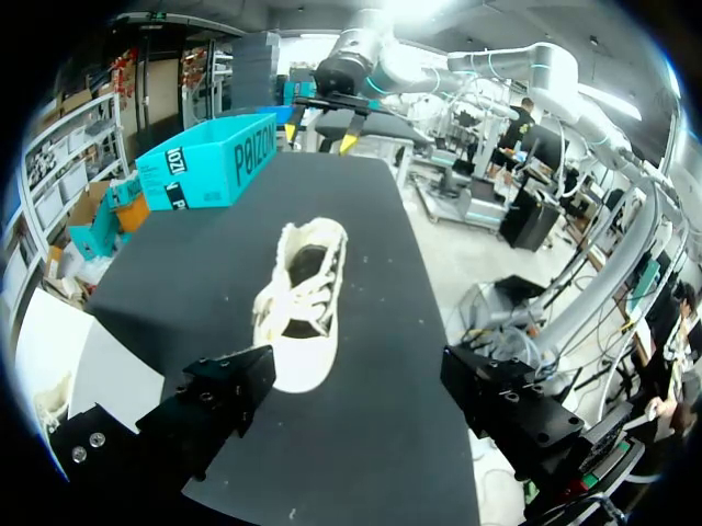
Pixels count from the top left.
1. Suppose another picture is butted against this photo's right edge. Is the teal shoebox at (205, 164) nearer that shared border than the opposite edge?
no
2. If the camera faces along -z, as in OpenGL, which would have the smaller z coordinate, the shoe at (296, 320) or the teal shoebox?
the teal shoebox
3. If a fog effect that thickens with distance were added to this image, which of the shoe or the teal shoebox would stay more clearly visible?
the shoe
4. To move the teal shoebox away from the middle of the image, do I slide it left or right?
left
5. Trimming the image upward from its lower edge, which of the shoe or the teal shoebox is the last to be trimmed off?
the teal shoebox
